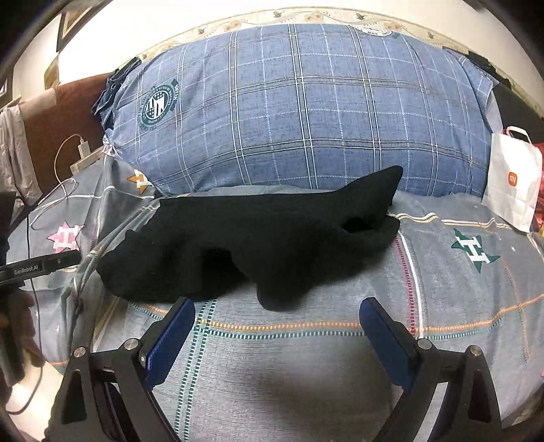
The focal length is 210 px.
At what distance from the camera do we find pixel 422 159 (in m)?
0.371

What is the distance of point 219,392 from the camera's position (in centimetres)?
15.1

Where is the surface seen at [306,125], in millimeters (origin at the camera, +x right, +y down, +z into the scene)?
(70, -247, 402)

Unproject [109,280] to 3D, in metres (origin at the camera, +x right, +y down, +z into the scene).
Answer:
(-0.235, 0.059, 0.229)

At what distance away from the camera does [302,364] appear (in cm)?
16.0

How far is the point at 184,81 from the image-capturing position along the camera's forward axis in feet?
1.294

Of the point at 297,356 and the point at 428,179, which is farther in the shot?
the point at 428,179

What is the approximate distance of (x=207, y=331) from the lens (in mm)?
195

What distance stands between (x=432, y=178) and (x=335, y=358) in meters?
0.472

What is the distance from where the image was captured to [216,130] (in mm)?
433

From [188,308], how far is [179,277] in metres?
0.143

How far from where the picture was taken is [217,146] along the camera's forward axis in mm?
447

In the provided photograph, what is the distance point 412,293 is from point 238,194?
374mm

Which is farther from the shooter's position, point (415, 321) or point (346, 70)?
point (346, 70)

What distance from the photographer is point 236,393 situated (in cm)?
14.9

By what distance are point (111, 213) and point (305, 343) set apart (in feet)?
1.574

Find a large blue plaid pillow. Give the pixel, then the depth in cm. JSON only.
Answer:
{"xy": [299, 116], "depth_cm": 39.7}

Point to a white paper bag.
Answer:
[513,180]

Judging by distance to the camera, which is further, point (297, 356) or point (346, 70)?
point (346, 70)
